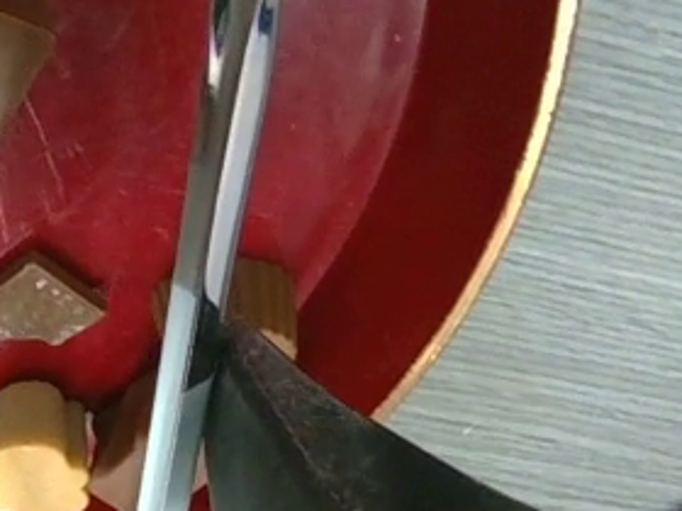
point (264, 164) depth = 173 millimetres
point (288, 52) z-depth = 159 millimetres
range point (288, 52) to point (291, 132) = 15 millimetres
3D dist point (556, 42) to point (235, 332) = 52 millimetres
